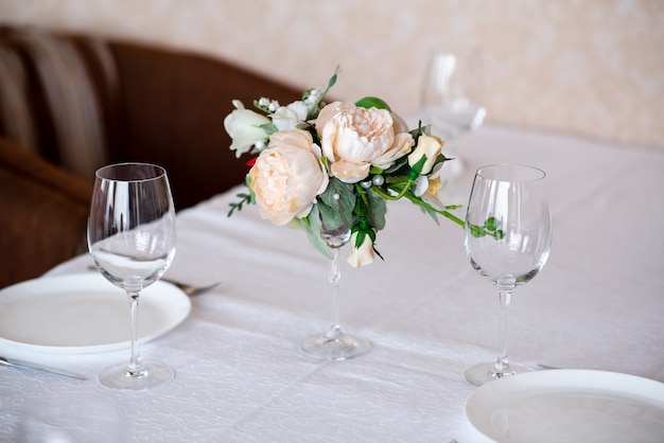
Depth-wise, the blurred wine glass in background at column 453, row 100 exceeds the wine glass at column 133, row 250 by 2.5 feet.
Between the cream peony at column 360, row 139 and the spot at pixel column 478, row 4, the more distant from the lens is the spot at pixel column 478, row 4.
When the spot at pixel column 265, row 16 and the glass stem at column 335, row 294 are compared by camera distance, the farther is the spot at pixel column 265, row 16.
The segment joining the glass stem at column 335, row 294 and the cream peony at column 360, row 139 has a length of 0.7 feet.
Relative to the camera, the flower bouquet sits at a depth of 4.1 feet.
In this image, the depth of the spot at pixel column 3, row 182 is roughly 6.8 feet.
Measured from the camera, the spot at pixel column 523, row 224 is 4.1 feet away.
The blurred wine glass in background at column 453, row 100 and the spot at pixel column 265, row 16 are 2.8 feet apart.
